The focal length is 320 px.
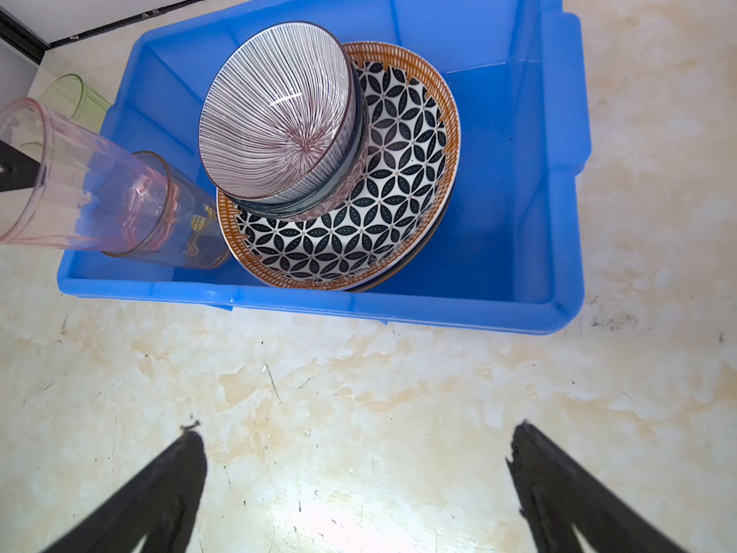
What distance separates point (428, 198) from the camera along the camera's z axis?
8.81 inches

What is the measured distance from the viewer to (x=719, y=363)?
0.663 feet

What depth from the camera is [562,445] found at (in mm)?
214

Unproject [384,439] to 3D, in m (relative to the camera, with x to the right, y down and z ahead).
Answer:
(0.012, 0.115, 0.244)

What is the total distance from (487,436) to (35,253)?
0.59 m

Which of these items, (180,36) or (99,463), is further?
(99,463)

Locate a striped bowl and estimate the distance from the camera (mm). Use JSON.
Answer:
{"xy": [275, 117], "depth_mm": 236}

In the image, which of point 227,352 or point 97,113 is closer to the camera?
point 227,352

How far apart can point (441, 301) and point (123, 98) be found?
33.4cm

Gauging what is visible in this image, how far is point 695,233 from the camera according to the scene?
0.719ft

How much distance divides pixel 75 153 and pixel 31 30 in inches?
27.14

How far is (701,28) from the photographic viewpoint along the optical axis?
0.25 metres

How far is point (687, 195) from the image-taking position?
0.739ft

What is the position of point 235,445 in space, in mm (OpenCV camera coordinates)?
(-116, 136, 277)

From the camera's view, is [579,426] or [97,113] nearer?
[579,426]

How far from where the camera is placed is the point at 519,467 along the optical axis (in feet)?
0.32

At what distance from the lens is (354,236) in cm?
25.3

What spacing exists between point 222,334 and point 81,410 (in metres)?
0.19
